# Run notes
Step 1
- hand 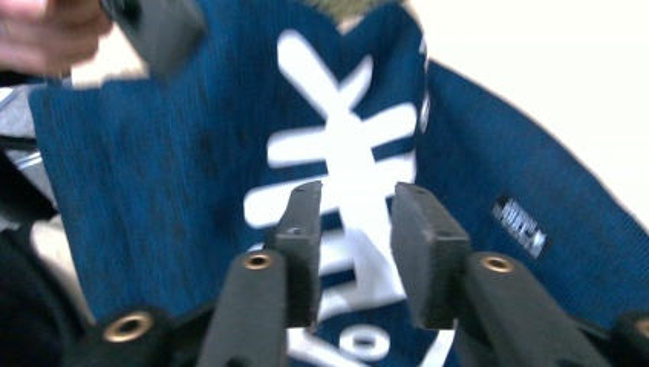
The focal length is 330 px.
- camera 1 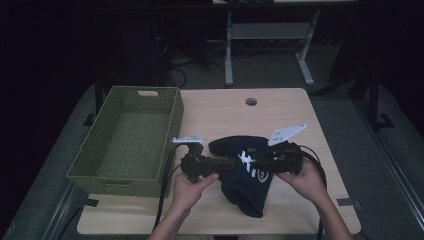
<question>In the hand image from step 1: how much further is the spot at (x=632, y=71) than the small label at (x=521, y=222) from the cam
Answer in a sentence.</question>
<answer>How much farther the spot at (x=632, y=71) is than the small label at (x=521, y=222) from the camera: 81mm.</answer>
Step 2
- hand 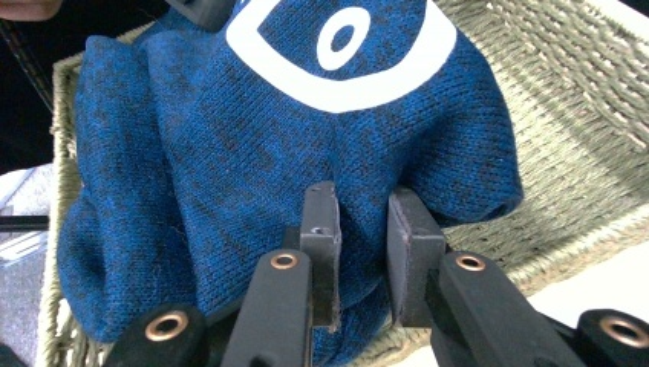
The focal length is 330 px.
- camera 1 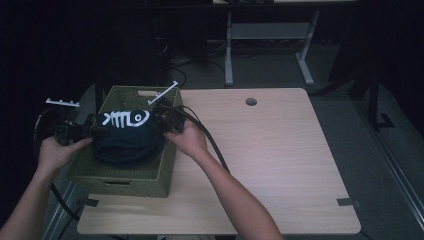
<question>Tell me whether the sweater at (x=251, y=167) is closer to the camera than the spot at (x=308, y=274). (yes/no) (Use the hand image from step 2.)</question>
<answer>no</answer>
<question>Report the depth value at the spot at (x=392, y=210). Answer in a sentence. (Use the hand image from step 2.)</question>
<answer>The depth of the spot at (x=392, y=210) is 90mm.</answer>
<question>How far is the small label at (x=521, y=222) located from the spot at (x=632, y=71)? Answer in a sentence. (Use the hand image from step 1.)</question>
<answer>Measured in 3D, the distance from the small label at (x=521, y=222) to the spot at (x=632, y=71) is 202mm.</answer>
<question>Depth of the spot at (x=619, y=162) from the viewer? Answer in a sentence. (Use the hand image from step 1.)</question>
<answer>From the look of it, the spot at (x=619, y=162) is 237mm from the camera.</answer>
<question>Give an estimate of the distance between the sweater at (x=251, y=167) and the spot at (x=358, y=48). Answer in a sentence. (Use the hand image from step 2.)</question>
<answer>A string stretched from the sweater at (x=251, y=167) to the spot at (x=358, y=48) would measure 58mm.</answer>
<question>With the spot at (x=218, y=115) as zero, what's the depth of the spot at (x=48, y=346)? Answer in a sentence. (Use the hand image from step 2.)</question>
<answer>From the viewpoint, the spot at (x=48, y=346) is farther than the spot at (x=218, y=115) by approximately 24mm.</answer>
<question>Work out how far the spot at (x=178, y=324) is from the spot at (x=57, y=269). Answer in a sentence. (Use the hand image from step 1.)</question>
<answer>Measured point to point, the spot at (x=178, y=324) and the spot at (x=57, y=269) are 344mm apart.</answer>
